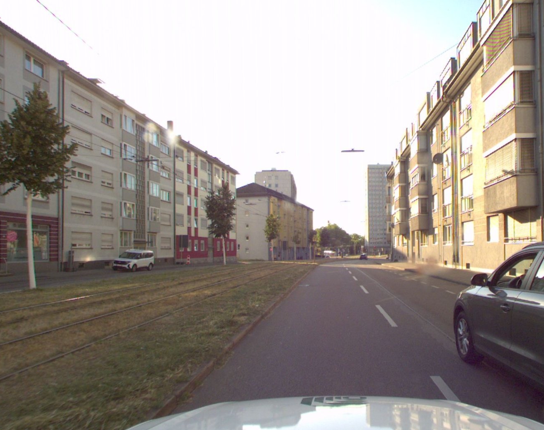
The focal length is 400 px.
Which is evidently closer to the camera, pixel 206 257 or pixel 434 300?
pixel 434 300

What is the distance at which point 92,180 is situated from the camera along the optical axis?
36888 millimetres

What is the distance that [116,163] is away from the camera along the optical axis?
40.4 metres

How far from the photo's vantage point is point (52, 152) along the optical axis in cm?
1671

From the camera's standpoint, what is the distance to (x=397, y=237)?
2000 inches

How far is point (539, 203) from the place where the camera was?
578 inches

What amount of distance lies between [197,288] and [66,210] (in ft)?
68.9

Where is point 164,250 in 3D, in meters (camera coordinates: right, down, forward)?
(-12.08, 4.25, 48.93)

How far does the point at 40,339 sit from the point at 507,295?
290 inches

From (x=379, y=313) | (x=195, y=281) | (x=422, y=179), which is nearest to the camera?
(x=379, y=313)

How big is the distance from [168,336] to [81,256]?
3099 cm

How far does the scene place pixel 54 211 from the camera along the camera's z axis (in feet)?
106

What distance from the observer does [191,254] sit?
55955 millimetres

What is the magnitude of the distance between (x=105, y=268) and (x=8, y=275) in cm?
1110

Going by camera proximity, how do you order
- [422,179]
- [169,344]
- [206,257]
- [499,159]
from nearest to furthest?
1. [169,344]
2. [499,159]
3. [422,179]
4. [206,257]

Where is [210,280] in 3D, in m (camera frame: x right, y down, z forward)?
(-2.95, 3.34, 20.81)

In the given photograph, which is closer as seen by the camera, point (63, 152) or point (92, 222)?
point (63, 152)

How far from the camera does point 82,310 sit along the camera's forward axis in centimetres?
1095

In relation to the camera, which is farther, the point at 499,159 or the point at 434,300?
the point at 499,159

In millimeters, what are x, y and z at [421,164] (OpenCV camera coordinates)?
(13191, -4324, 33901)

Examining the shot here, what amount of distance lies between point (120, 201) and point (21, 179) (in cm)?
2562

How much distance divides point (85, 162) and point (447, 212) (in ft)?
95.9

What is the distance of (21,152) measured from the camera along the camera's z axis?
15.2m
